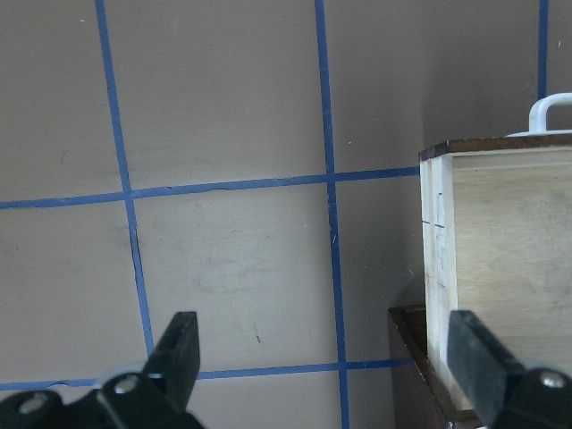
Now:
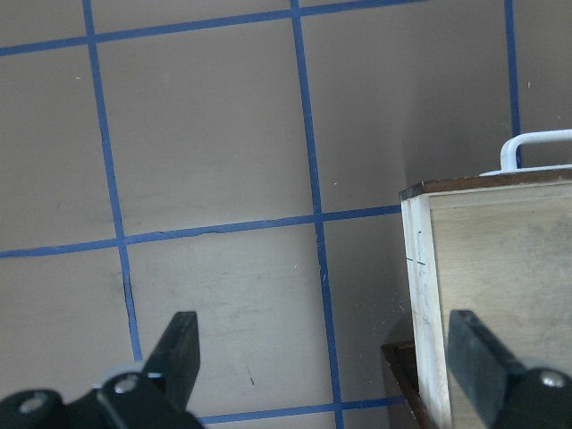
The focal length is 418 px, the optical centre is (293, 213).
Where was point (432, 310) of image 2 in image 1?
[448, 274]
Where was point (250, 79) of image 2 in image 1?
[265, 27]
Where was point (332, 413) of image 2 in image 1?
[336, 372]
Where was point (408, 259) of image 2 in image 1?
[425, 222]
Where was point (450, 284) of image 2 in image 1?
[465, 249]
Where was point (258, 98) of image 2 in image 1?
[273, 49]
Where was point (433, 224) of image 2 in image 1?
[454, 186]
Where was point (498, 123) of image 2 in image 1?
[523, 85]
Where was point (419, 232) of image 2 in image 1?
[440, 194]
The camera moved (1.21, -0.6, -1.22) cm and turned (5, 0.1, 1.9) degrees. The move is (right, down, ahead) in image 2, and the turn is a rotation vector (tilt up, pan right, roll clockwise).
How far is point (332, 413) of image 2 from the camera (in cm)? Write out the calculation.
In image 1: (336, 372)
Lens distortion: small
With the camera's turn undone = (336, 372) rotated by (-5, -0.1, -1.9) degrees = (343, 414)
Parallax in x = 343 - 332 = 11 px
Pixels from centre = 343 - 293 = 50 px
Depth = (focal length * move right - pixels from centre * move ahead) / parallax = (418 * 1.21 - 50 * (-1.22)) / 11 = (505.78 - (-61)) / 11 = 566.78 / 11 = 51.5 cm
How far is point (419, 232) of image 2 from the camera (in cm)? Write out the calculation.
In image 1: (440, 194)
Lens distortion: small
With the camera's turn undone = (440, 194) rotated by (-5, -0.1, -1.9) degrees = (439, 226)
Parallax in x = 439 - 419 = 20 px
Pixels from centre = 439 - 293 = 146 px
Depth = (focal length * move right - pixels from centre * move ahead) / parallax = (418 * 1.21 - 146 * (-1.22)) / 20 = (505.78 - (-178.12)) / 20 = 683.9 / 20 = 34.2 cm
